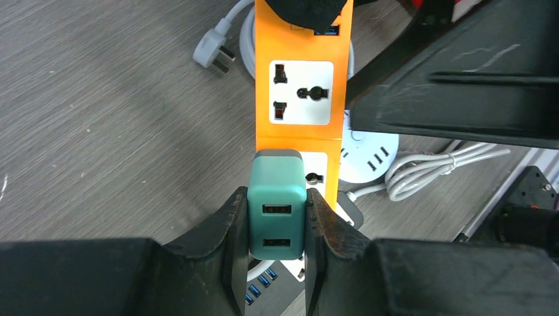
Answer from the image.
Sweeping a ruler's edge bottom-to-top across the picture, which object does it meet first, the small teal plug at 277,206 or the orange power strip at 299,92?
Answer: the small teal plug
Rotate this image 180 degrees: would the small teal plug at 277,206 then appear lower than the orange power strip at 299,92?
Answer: no
